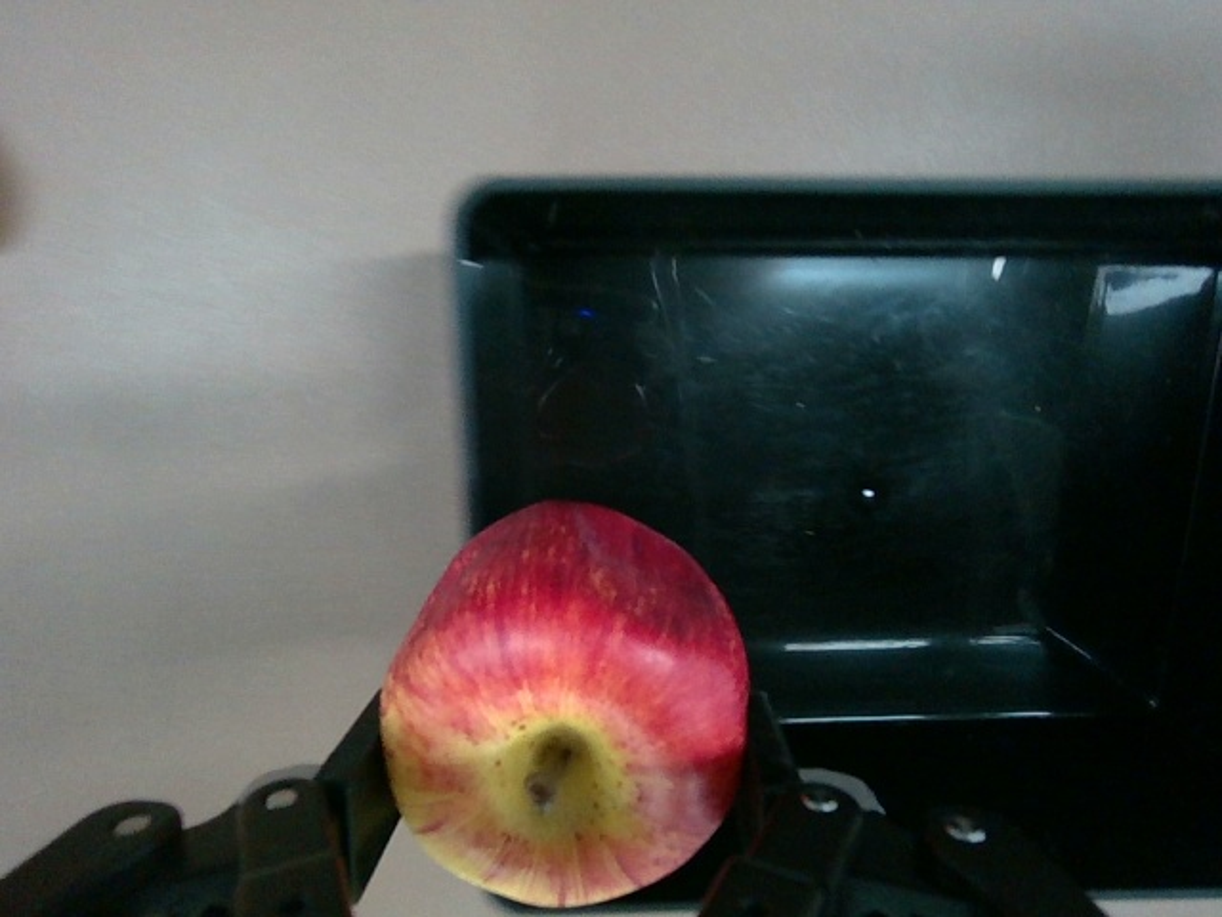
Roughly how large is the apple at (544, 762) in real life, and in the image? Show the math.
Real span ≈ 7.4 cm
Endpoints: (477, 883), (668, 542)
Span in pixels = sqrt((668 - 477)^2 + (883 - 542)^2) = 391 px
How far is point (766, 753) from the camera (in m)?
0.13
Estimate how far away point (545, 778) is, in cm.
12.7
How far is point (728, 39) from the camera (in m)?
0.29
